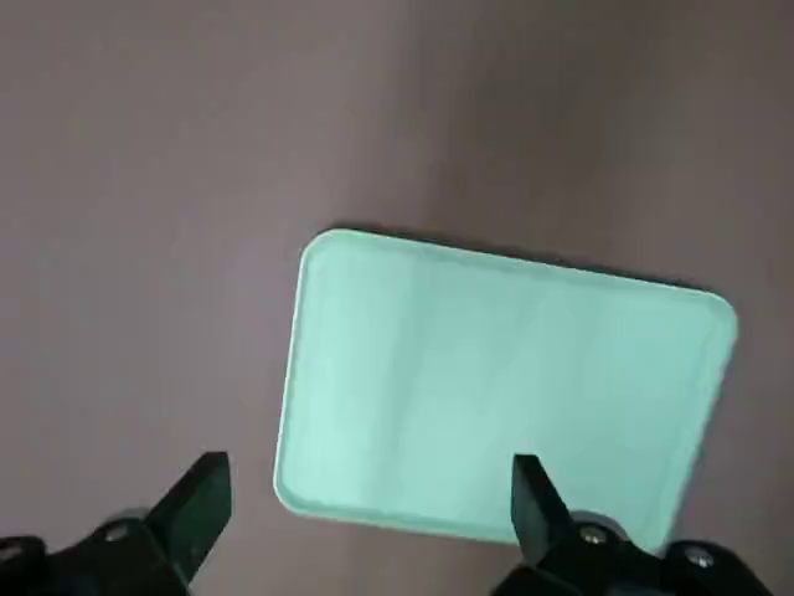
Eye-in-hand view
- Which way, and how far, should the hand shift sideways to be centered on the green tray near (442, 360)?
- Right by 42 millimetres.
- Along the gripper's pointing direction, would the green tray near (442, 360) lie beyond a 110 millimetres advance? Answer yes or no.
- Yes.
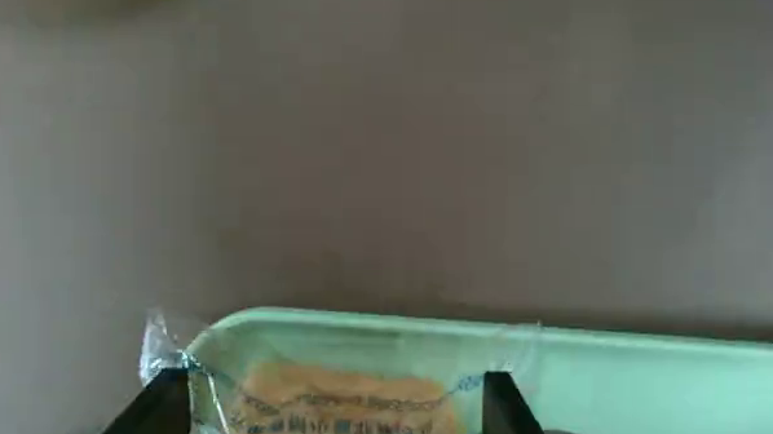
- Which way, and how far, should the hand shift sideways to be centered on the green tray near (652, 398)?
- Right by 108 millimetres.
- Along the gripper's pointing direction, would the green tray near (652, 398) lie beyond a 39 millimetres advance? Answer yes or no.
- No.
